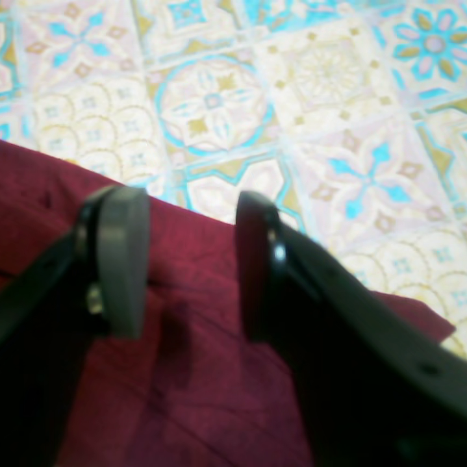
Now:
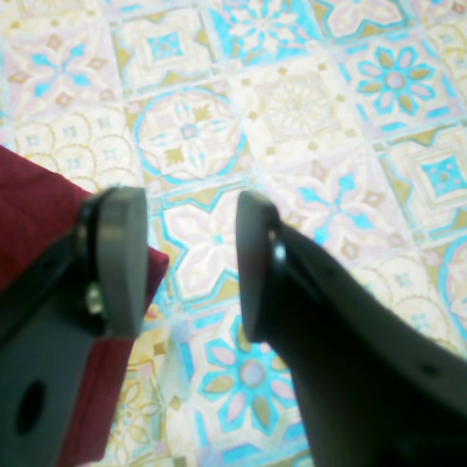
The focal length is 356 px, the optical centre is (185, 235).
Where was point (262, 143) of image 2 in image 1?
[290, 112]
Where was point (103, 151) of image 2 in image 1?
[124, 122]
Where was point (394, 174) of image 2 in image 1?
[433, 144]
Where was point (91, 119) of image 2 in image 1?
[111, 90]
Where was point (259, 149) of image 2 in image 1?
[287, 119]
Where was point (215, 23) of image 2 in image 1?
out of view
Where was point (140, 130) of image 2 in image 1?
[162, 100]
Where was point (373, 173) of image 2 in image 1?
[410, 143]
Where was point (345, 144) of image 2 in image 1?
[380, 113]
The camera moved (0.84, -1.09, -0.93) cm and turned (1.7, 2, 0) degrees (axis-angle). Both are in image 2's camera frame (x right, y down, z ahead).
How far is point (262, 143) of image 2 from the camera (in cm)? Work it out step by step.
Same point in image 1: (290, 112)
Lens distortion: small
Without the rotation = (290, 112) rotated by (-1.7, -2, 0) degrees = (276, 125)
Shift in y = 125 - 143 = -18 px
Pixels from centre = 125 - 235 = -110 px
Depth = (focal length * move down - pixels from centre * move ahead) / shift = (356 * (-1.09) - (-110) * (-0.93)) / (-18) = (-388.04 - 102.3) / (-18) = -490.34 / (-18) = 27.2 cm
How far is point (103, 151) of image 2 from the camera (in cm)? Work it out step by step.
Same point in image 1: (124, 122)
Lens distortion: small
Without the rotation = (124, 122) rotated by (-1.7, -2, 0) degrees = (112, 133)
Shift in y = 133 - 151 = -18 px
Pixels from centre = 133 - 235 = -102 px
Depth = (focal length * move down - pixels from centre * move ahead) / shift = (356 * (-1.09) - (-102) * (-0.93)) / (-18) = (-388.04 - 94.86) / (-18) = -482.9 / (-18) = 26.8 cm
